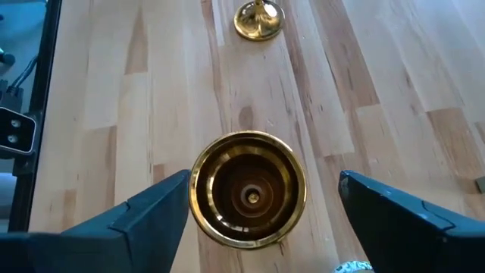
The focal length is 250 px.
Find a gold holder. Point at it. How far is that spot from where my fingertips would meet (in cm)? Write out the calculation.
Where the fingertips would meet: at (271, 178), depth ≈ 10.9 cm
Gold holder: at (260, 15), depth ≈ 31.7 cm
Ahead = object depth − fingertip depth = 31.7 − 10.9 = 20.8 cm
Right of the fingertips ≈ 0.6 cm
Down from the fingertips ≈ -17.6 cm
Straight-line distance = √(ahead² + right² + down²) = √(20.8² + 0.6² + (-17.6)²) = 27.3 cm
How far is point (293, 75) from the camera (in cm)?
29.9
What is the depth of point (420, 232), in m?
0.064
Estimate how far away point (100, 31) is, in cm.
34.8
